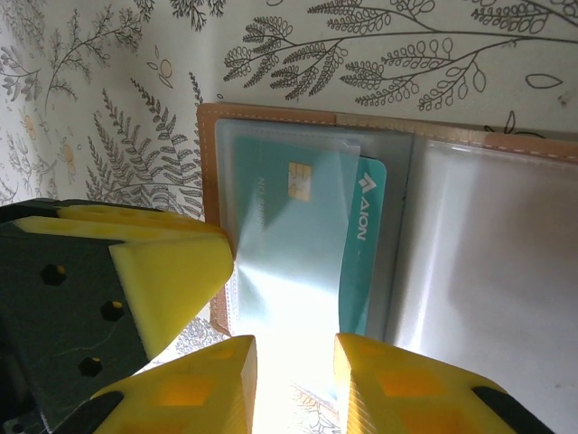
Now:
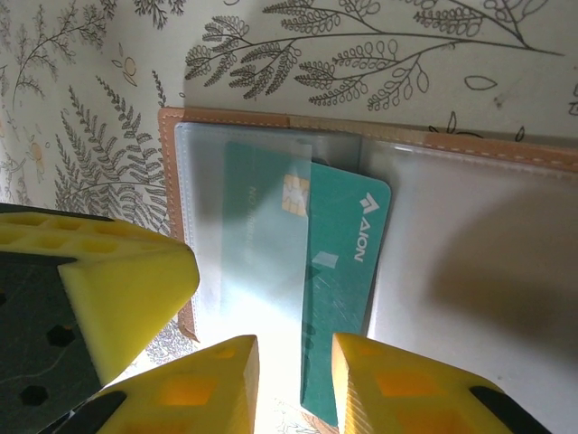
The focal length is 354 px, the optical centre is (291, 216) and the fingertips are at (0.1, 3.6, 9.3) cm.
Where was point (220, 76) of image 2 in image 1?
[261, 77]
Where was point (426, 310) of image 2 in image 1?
[477, 312]
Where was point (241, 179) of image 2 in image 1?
[282, 179]
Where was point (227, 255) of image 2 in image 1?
[263, 254]
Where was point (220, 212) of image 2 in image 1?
[261, 213]
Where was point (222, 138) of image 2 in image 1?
[264, 136]
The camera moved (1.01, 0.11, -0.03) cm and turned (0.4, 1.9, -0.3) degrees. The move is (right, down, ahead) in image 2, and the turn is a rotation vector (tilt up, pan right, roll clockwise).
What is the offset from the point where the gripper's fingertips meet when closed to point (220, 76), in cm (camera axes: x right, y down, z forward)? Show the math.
Same point in image 1: (261, 77)
Lens distortion: small
Corrected for the turn = (261, 77) rotated by (-0.4, -1.9, 0.3) degrees = (250, 79)
Shift in x = 250 - 220 = 30 px
Pixels from centre = 250 - 291 = -41 px
Depth = (focal length * move right - pixels from centre * move ahead) / shift = (354 * 1.01 - (-41) * (-0.03)) / 30 = (357.54 - 1.23) / 30 = 356.31 / 30 = 11.9 cm
Right of the camera = (x - centre x) * depth / focal length = (220 - 291) * 11.9 / 354 = -2.4 cm
Down from the camera = (y - centre y) * depth / focal length = (76 - 216) * 11.9 / 354 = -4.7 cm
From the fingertips = (right, down, depth) - fingertips = (-2.4, -4.7, 11.9) - (0.1, 3.6, 9.3) = (-2.5, -8.3, 2.6) cm
Would closing now pinch that exact spot? no
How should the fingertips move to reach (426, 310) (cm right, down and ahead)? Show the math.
Same point in image 1: (477, 312)
Lens distortion: small
Corrected for the turn = (477, 312) rotated by (-0.4, -1.9, 0.3) degrees = (462, 314)
Shift in x = 462 - 426 = 36 px
Pixels from centre = 462 - 291 = 171 px
Depth = (focal length * move right - pixels from centre * move ahead) / shift = (354 * 1.01 - 171 * (-0.03)) / 36 = (357.54 - (-5.13)) / 36 = 362.67 / 36 = 10.1 cm
Right of the camera = (x - centre x) * depth / focal length = (426 - 291) * 10.1 / 354 = 3.9 cm
Down from the camera = (y - centre y) * depth / focal length = (310 - 216) * 10.1 / 354 = 2.7 cm
From the fingertips = (right, down, depth) - fingertips = (3.9, 2.7, 10.1) - (0.1, 3.6, 9.3) = (3.8, -0.9, 0.8) cm
Would closing now pinch that exact spot? maybe
